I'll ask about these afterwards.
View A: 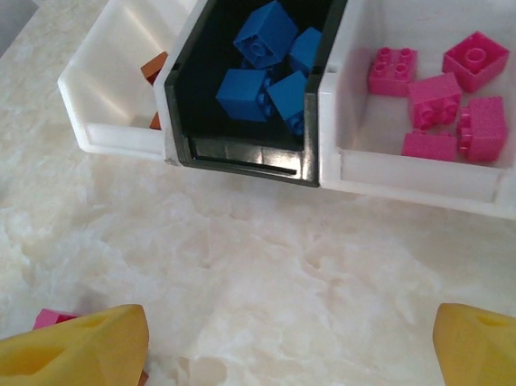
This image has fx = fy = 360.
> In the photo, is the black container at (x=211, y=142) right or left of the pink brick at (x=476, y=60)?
left
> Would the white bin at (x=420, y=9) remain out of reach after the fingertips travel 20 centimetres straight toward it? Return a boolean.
True
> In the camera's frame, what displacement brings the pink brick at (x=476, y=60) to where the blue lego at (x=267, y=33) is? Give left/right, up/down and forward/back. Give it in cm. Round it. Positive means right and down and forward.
-15, -3, 3
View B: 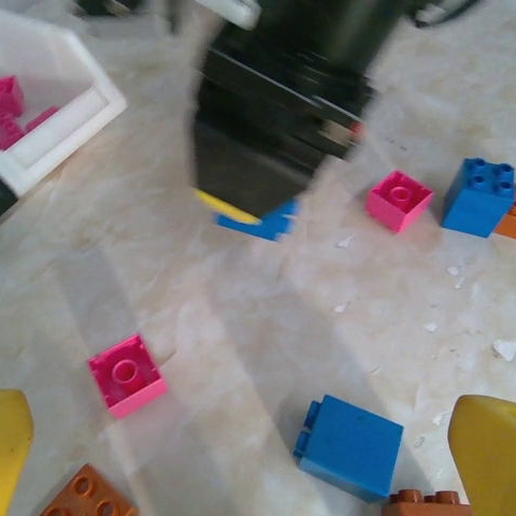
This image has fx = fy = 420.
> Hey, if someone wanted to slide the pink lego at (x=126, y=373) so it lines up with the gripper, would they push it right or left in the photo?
right
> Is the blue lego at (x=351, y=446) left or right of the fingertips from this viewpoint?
right
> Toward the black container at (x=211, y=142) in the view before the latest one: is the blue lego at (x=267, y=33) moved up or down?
down
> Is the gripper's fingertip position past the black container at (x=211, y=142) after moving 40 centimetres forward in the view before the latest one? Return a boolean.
True
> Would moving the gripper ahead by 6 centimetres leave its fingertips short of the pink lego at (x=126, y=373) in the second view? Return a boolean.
True
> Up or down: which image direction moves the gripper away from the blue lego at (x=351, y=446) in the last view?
up
